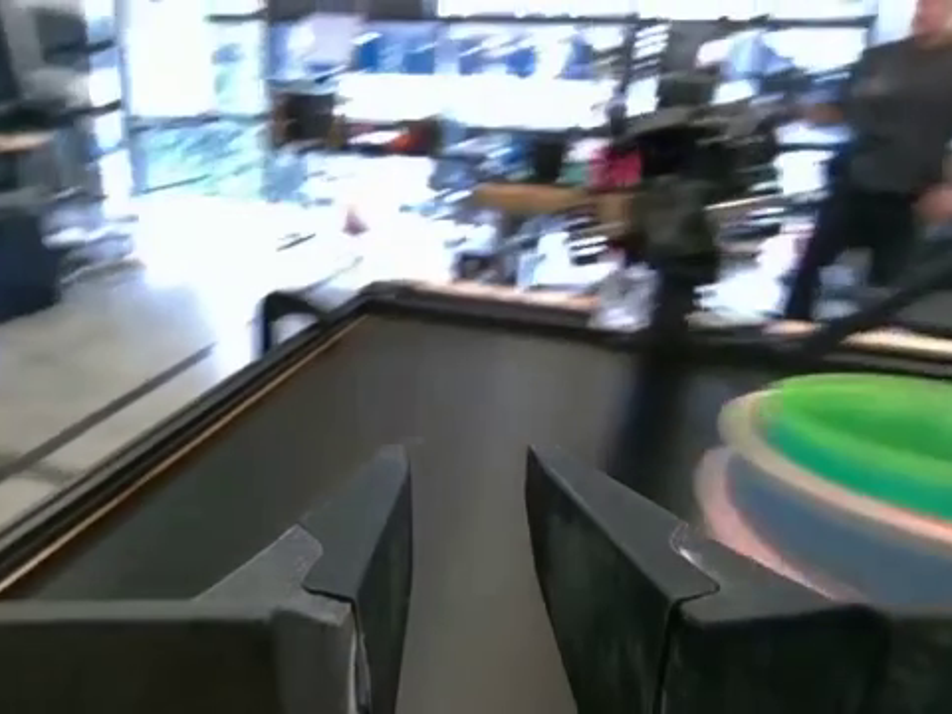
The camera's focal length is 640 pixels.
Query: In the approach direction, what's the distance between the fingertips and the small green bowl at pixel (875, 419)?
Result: approximately 182 millimeters
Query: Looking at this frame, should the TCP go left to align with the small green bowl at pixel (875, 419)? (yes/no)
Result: no
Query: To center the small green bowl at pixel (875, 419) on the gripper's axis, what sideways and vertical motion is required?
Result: right 214 millimeters / down 74 millimeters
